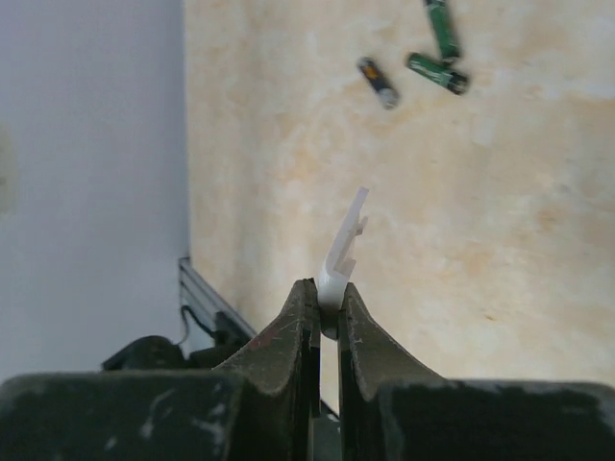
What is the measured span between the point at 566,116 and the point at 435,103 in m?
0.077

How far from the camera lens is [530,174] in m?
0.188

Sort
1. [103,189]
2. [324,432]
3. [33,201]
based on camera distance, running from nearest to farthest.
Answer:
[324,432]
[33,201]
[103,189]

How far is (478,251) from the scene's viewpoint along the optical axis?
8.60 inches

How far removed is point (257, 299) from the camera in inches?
19.23

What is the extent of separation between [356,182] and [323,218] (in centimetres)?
5.5

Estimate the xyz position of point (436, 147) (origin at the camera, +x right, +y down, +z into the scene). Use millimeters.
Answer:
(75, -48, 236)

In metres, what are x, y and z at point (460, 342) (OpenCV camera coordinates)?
(0.089, 0.065, 0.234)

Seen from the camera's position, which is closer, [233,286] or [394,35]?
[394,35]

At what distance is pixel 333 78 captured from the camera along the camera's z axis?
0.317 m

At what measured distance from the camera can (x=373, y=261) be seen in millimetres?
297

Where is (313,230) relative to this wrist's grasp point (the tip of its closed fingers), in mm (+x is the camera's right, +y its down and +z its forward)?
(-2, -22, 214)

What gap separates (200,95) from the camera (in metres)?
0.591

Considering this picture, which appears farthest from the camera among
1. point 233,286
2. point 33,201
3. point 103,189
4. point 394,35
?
point 103,189

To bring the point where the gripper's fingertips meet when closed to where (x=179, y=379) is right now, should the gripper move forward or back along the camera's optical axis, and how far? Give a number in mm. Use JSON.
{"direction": "back", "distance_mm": 114}

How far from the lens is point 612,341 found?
0.163m

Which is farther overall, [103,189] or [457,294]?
[103,189]

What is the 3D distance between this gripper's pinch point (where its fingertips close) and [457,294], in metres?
0.116

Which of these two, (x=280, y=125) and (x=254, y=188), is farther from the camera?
(x=254, y=188)

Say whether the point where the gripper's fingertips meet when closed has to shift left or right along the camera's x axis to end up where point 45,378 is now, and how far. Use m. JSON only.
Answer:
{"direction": "left", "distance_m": 0.030}

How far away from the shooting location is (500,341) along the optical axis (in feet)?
0.692

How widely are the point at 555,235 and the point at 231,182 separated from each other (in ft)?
1.316

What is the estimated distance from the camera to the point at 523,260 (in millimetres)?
196

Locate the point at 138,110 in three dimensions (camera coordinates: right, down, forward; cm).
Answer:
(-26.5, -18.9, 67.9)

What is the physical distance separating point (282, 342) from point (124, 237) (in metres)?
0.691

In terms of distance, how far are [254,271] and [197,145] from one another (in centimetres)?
23.6

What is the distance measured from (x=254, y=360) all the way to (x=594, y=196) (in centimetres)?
16.0
